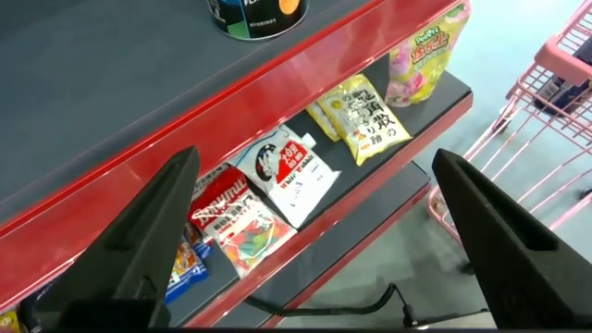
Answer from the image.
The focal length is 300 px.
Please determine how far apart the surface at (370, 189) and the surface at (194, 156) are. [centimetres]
approx. 53.9 cm
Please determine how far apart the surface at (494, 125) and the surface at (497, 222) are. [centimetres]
approx. 127.6 cm
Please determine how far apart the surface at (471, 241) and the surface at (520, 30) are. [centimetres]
approx. 178.7 cm
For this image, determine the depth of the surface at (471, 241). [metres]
approx. 0.099 m
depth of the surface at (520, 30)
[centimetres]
approx. 139.7 cm
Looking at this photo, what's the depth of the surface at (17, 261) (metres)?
approx. 0.160 m
